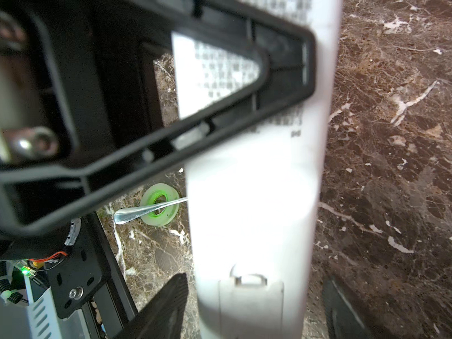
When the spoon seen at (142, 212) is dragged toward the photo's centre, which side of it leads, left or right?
Right.
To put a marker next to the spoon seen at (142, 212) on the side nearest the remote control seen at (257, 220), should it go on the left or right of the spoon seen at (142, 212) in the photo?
Right.
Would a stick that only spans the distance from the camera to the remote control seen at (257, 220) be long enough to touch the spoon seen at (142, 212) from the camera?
No.
